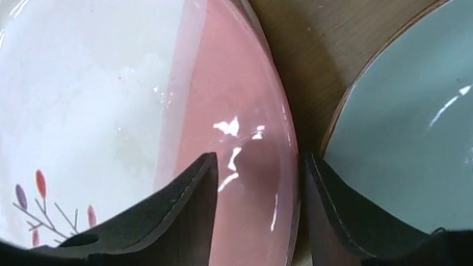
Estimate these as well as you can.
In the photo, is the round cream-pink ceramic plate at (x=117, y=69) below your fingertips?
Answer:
No.
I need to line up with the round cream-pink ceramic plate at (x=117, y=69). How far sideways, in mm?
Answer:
About 70 millimetres to the left.
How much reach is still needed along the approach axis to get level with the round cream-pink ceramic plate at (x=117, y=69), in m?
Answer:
Approximately 0.062 metres.
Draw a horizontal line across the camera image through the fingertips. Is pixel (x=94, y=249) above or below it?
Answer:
In the camera image, pixel (x=94, y=249) is below the fingertips.
